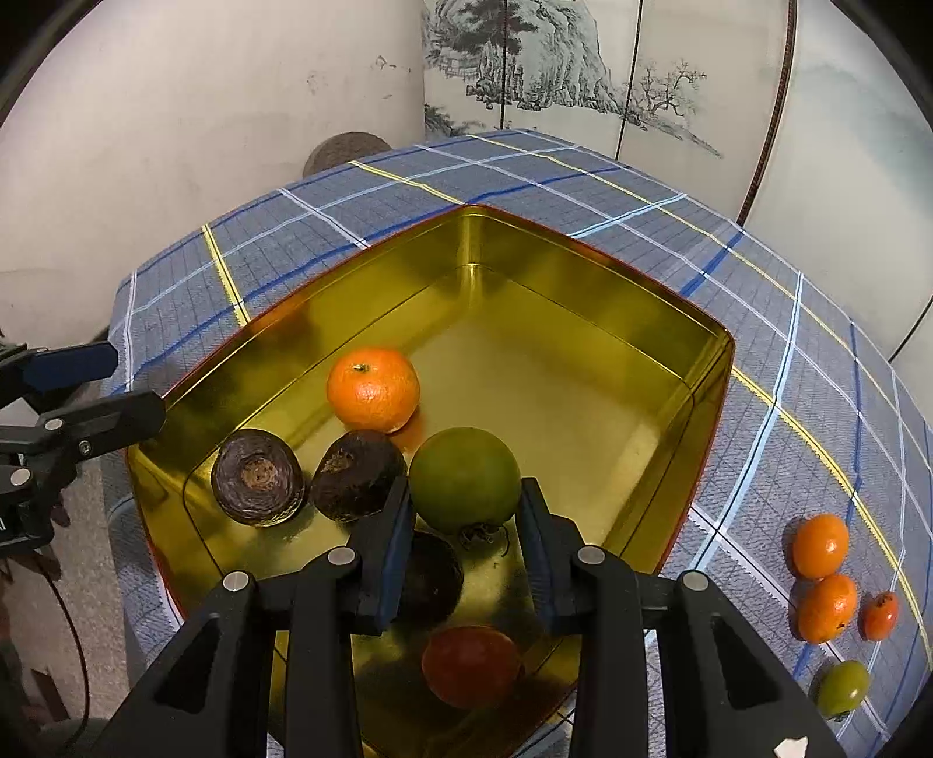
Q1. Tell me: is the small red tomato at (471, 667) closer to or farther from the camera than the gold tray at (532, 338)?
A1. Closer.

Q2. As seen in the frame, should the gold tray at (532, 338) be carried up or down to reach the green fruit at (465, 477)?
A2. Down.

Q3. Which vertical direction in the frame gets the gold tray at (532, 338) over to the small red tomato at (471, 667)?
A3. Down.

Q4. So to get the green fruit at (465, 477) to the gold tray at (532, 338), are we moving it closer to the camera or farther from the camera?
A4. Farther.

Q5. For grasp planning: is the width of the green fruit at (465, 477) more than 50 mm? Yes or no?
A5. No.

